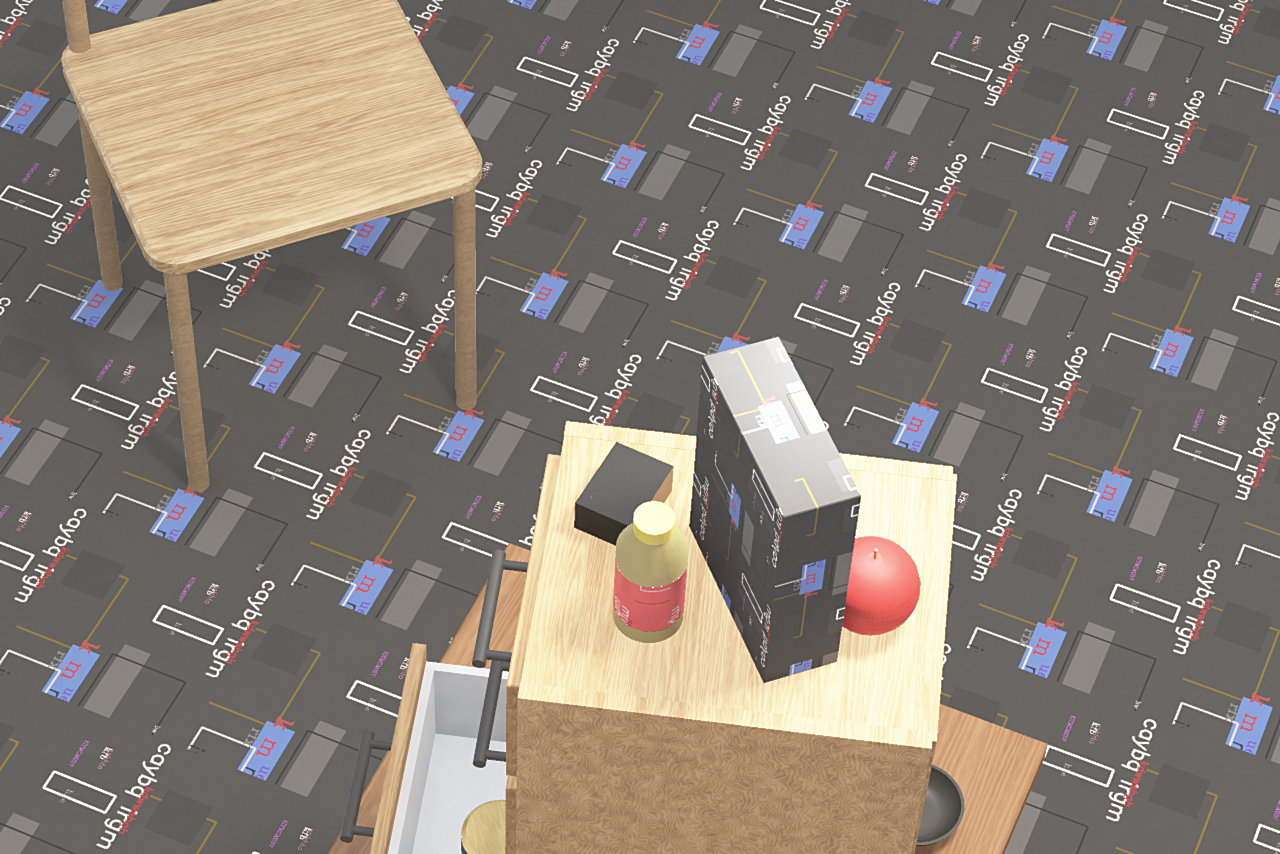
Can you estimate how far the block located at (621, 491) is from the bottle located at (650, 575) (meters)?

0.13

Need depth of the box located at (772, 509) from the camera. Measure in meters.

2.24

Say which is more distant from the camera: the bottle located at (650, 575) or point (1271, 65).

point (1271, 65)

From the camera, how far is the block located at (621, 491) (meters)?

2.45

How long would a straight line from point (659, 446) to the box located at (772, 509) be (meters)?

0.29

